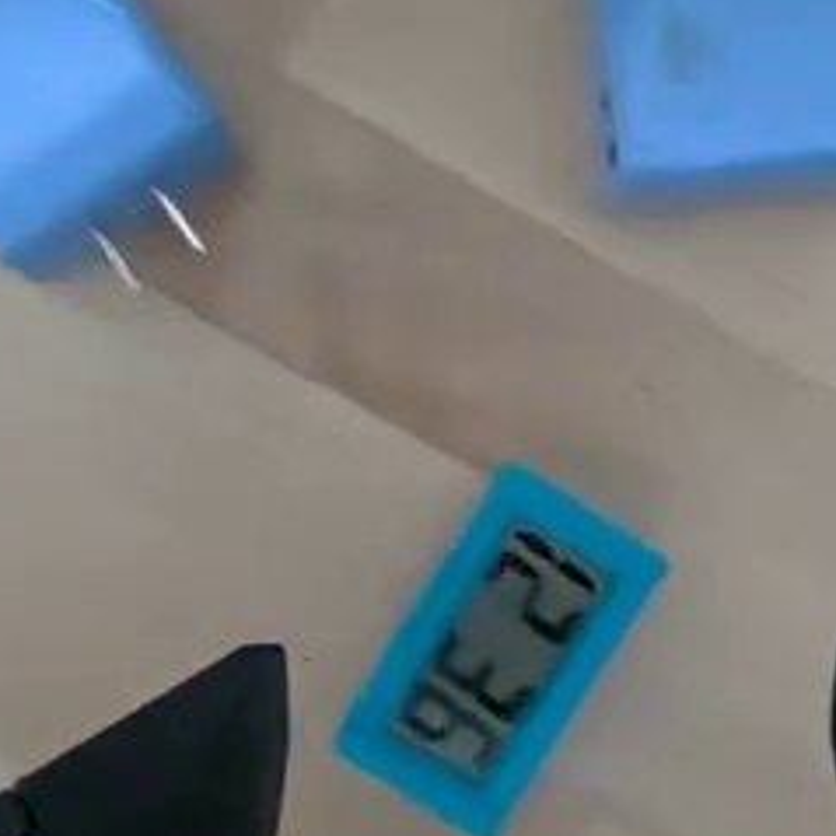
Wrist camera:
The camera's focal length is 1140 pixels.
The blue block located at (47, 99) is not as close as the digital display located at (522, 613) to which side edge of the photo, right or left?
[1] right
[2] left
1
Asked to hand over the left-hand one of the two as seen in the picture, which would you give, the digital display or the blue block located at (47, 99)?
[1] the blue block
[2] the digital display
1
